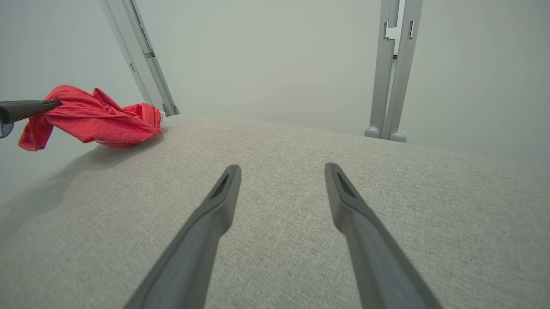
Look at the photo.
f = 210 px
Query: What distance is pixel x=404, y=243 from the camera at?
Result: 16.7 centimetres
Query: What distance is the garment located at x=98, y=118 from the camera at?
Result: 33.9 centimetres
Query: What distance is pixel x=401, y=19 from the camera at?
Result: 45.2 centimetres
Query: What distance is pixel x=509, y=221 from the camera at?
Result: 17.0 centimetres
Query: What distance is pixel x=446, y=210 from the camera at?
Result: 19.0 centimetres
